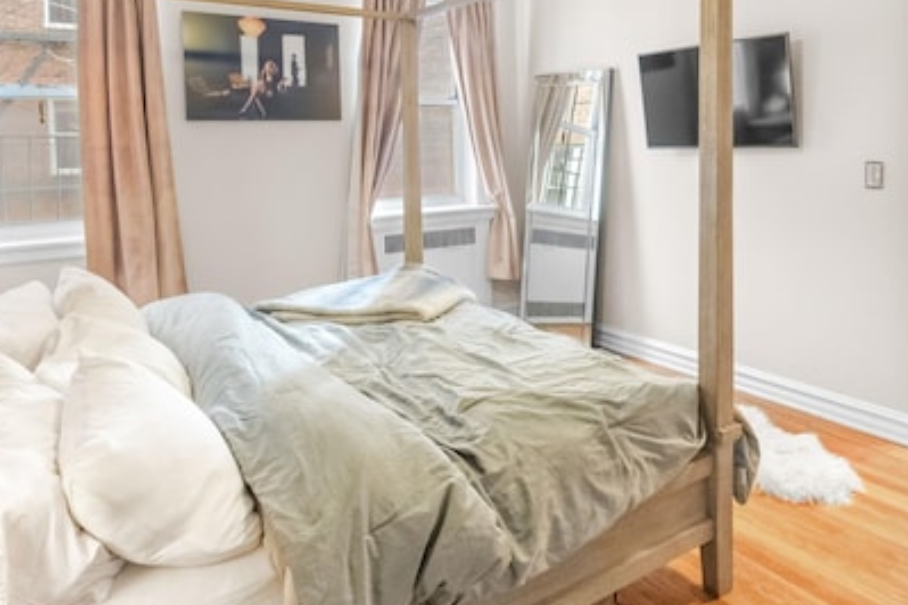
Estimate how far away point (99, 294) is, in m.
2.258
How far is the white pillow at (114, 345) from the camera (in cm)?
191.2
